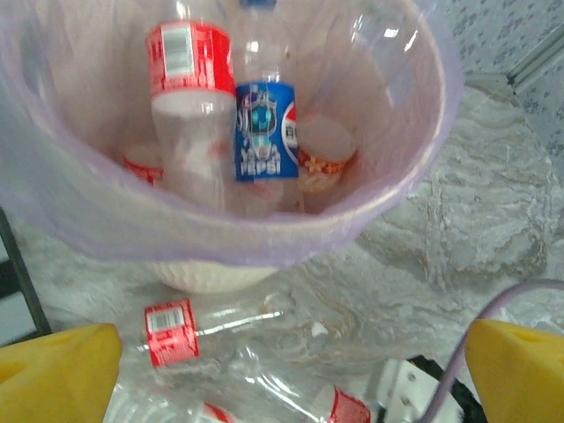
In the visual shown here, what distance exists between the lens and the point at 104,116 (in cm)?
30.4

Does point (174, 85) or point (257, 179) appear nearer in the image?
point (174, 85)

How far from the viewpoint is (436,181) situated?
593mm

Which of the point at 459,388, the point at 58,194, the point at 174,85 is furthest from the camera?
the point at 459,388

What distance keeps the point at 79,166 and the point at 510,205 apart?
0.68m

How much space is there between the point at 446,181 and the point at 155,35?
523 mm

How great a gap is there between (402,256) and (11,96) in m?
0.49

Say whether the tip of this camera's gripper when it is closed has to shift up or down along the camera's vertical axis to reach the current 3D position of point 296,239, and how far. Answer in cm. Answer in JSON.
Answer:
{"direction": "up", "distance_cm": 2.3}

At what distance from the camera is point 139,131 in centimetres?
34.6

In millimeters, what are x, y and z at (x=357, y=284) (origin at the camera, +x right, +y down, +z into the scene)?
(98, 100, 479)

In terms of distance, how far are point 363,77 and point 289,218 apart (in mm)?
192

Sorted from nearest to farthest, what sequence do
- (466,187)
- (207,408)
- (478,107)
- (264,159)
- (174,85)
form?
(174,85)
(264,159)
(207,408)
(466,187)
(478,107)

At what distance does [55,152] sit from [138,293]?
303mm

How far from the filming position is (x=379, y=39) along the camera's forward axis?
0.28 meters

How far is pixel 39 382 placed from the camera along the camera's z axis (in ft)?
0.21

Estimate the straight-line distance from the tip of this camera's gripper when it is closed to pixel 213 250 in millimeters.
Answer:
60

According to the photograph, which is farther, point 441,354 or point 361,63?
point 441,354

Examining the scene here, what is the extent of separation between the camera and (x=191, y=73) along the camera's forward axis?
225mm

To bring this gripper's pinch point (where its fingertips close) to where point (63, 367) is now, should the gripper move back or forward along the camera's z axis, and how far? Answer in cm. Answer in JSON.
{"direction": "back", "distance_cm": 2.1}

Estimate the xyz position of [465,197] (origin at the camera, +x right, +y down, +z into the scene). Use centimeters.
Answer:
(31.0, -2.5, 59.4)

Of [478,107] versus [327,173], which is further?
[478,107]

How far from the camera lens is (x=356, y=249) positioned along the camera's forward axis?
0.50 metres

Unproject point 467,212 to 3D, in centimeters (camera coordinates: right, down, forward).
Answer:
(30.7, 0.1, 58.3)

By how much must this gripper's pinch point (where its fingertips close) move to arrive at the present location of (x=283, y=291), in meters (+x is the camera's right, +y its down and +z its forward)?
(-0.005, 0.067, 0.355)

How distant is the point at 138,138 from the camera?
350 mm

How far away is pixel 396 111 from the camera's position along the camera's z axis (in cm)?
26.7

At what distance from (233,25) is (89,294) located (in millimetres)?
324
